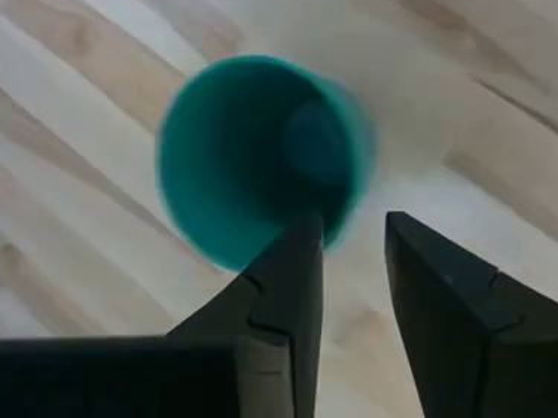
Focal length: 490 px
How far is the green cup seen at 267,137 from the end of the gripper fingers, in inches? Roughly is fine. Answer: 6in.
